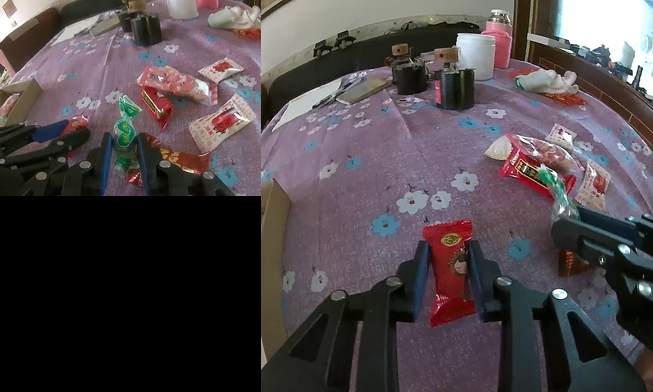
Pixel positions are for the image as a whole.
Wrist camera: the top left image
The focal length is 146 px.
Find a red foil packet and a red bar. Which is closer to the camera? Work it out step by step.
Red foil packet: pixel (179, 157), depth ≈ 10.6 cm
Red bar: pixel (156, 104), depth ≈ 14.7 cm
Depths: 10.6 < 14.7
Answer: red foil packet
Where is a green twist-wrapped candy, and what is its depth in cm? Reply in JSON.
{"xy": [124, 132], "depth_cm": 11.7}
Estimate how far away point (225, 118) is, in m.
0.117
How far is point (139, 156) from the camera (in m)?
0.100
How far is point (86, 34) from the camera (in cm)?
46.4
